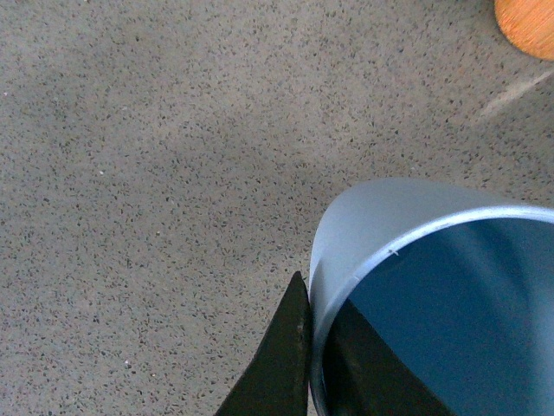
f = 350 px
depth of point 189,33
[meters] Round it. 0.26 meters
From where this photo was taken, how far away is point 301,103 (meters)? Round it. 0.25 meters
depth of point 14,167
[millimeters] 267 millimeters
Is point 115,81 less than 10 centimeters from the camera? No
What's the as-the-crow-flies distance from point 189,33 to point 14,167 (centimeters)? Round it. 17 centimeters
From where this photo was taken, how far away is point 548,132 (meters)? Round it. 0.23 meters
